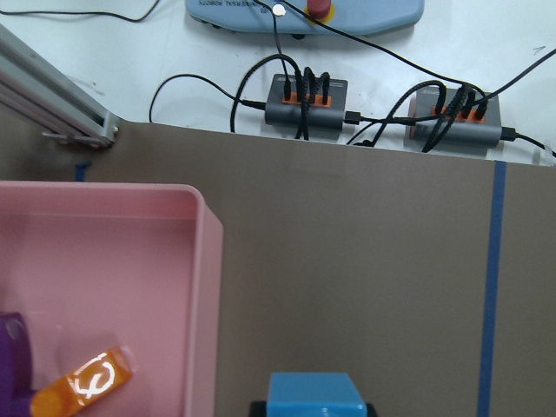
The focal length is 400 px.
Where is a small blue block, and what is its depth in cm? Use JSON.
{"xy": [298, 394], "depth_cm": 14.5}
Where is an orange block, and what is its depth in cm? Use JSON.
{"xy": [82, 387], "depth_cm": 34.1}
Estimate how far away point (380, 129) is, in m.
0.44
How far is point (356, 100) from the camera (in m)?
0.51
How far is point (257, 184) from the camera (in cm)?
38.8
